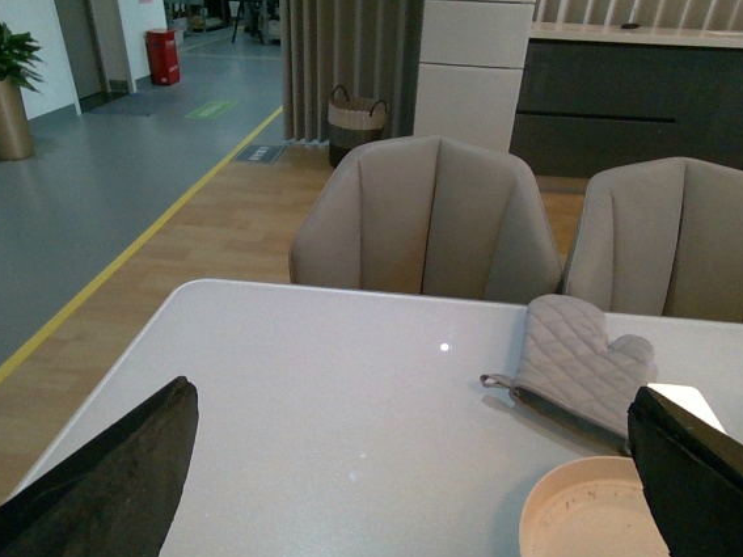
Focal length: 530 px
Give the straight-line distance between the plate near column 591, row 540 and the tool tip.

43.3 centimeters

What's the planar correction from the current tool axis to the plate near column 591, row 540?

18.7 centimeters to the right, 33.7 centimeters down

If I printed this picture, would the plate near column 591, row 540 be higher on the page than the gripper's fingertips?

no

